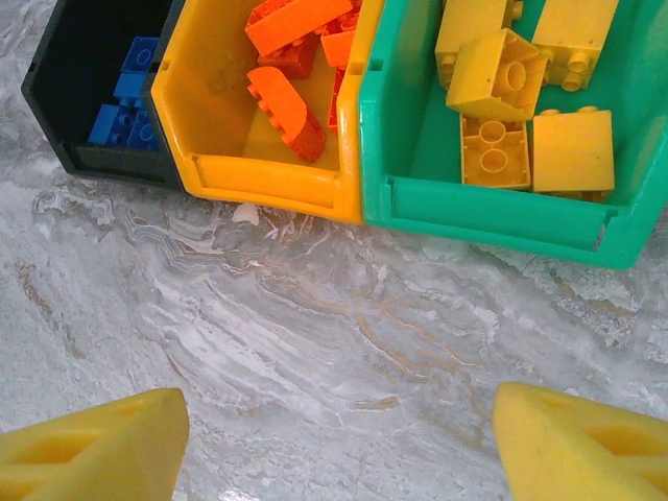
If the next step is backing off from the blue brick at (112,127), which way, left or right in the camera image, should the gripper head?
Right
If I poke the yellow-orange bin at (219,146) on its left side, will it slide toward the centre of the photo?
Yes
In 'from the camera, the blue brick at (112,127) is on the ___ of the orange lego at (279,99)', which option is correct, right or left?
Left
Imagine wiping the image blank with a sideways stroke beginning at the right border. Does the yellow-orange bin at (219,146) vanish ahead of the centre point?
No
